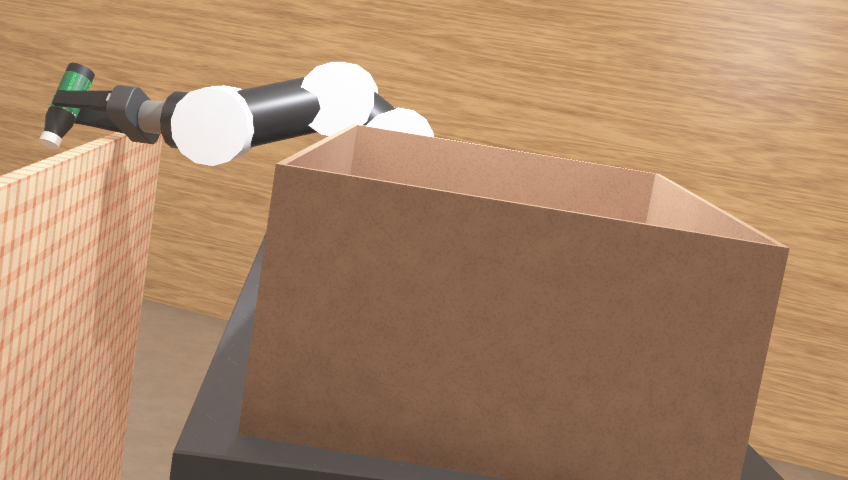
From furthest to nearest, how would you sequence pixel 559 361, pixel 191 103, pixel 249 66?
pixel 249 66
pixel 191 103
pixel 559 361

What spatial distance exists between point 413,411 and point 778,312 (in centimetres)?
312.8

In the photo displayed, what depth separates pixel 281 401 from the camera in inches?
35.81

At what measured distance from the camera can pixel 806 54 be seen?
3.69m

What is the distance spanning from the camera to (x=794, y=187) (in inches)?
147.39

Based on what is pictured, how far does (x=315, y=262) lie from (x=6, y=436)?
1.928ft

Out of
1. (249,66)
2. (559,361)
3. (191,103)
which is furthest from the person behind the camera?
(249,66)

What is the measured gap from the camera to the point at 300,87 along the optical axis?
1.64m

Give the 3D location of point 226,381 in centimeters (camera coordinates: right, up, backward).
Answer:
(-18.1, -13.0, -104.6)

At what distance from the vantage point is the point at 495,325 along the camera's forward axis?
894 mm

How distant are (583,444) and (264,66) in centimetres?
360.6

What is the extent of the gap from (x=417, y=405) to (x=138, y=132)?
908 millimetres

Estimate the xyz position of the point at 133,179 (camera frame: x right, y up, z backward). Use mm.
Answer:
(-479, 100, -1883)

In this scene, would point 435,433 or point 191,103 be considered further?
point 191,103

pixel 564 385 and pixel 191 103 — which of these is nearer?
pixel 564 385

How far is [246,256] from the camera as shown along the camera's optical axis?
4.44m

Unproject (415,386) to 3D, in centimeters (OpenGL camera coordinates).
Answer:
(-0.7, -11.6, -90.4)

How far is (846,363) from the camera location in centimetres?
374.2

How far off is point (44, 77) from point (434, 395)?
415.7cm

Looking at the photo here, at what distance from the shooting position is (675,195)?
1311mm

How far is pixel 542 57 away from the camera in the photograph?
156.72 inches

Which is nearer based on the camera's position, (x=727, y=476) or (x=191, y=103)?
(x=727, y=476)

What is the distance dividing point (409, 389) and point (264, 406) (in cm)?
11.7
